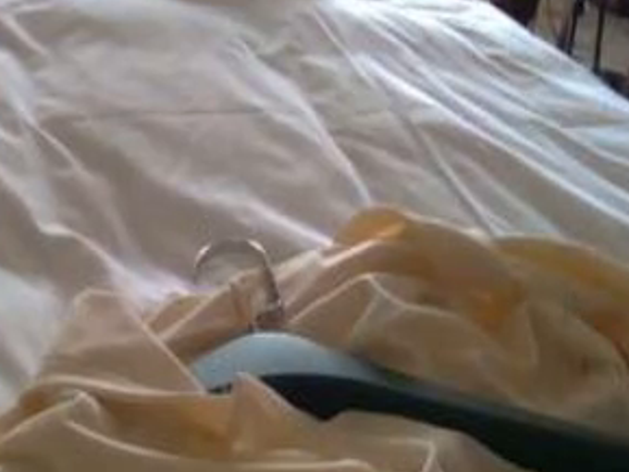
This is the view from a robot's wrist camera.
(1) Do you think point <105, 70> or point <273, 201> is closer to the camera?
Solution: Point <273, 201>
(2) distance from point <14, 399> to point <214, 112> (inches)?
Solution: ~13.8 inches
(3) distance camera point <214, 112>
I need it in inches.
Solution: ~26.7 inches
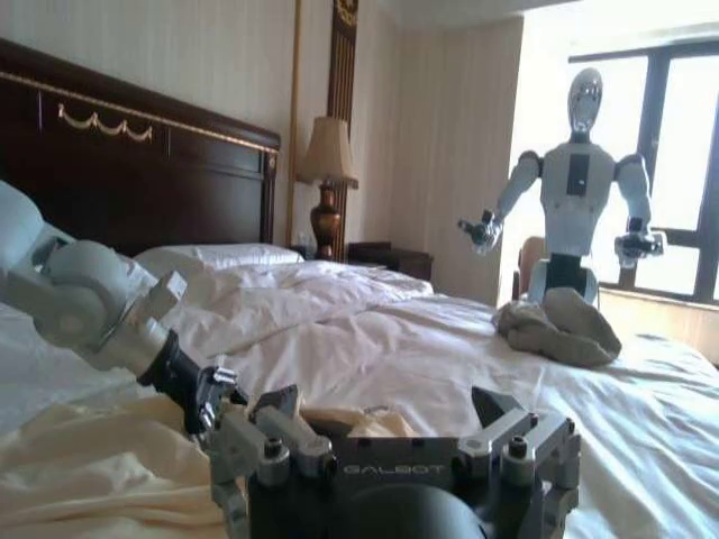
(4) Do you think point <160, 170> or point <138, 386> is closer to the camera?
Solution: Point <138, 386>
(5) distance from point <545, 266> to point <595, 215> (inches)?
Solution: ~10.7 inches
(6) distance camera point <219, 254>
I need it in inches.
Solution: ~62.1 inches
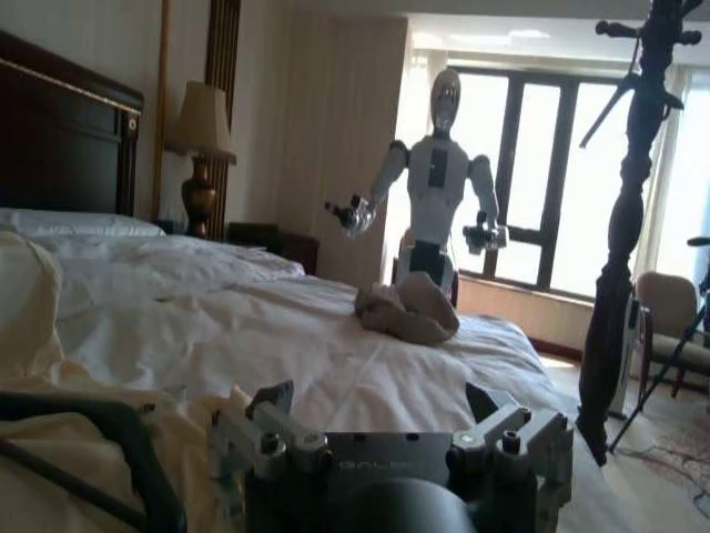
(7) Do you think point <240, 291> or point <568, 330> is closer to the camera?
Solution: Point <240, 291>
(8) distance from point <85, 141> to point <240, 291> (inches)?
Solution: ~45.9 inches
(9) distance camera point <20, 149>
I need it in inches.
Solution: ~58.2 inches
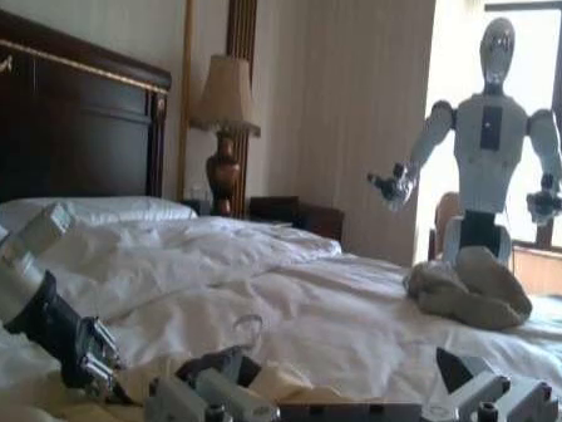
(10) Do you think point <129, 68> or point <558, 338> is closer to the camera?
Solution: Point <558, 338>
(11) distance from point <412, 319> to point <299, 126> (inches)?
Solution: ~119.4 inches
(12) distance camera point <479, 117>
I need it in inches.
Solution: ~66.8 inches
